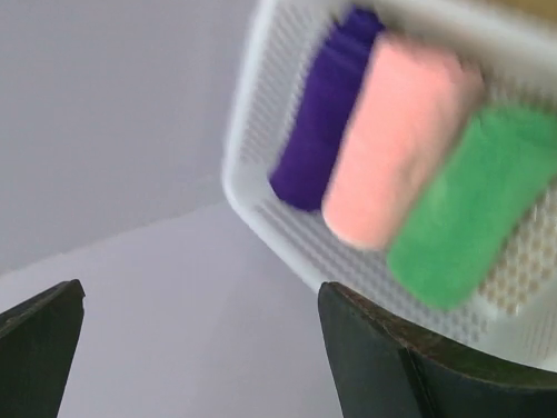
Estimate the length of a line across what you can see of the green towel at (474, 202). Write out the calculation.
Physical size ≈ 16.5 cm
Endpoints: (411, 292), (540, 112)
Size in the image = √((540 - 411)² + (292 - 112)²) = 221 px
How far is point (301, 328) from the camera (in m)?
0.423
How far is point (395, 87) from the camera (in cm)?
31.4
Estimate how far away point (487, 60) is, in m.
0.289
